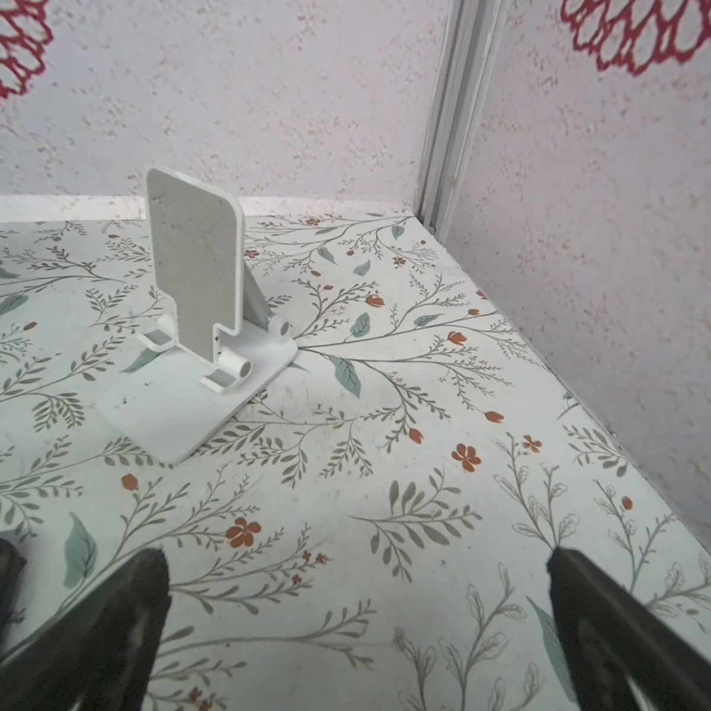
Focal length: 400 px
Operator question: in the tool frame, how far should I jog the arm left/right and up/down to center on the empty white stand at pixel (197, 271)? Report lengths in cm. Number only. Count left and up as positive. (8.2, 2.7)
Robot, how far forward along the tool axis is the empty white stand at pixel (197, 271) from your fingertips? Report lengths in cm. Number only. 13.7
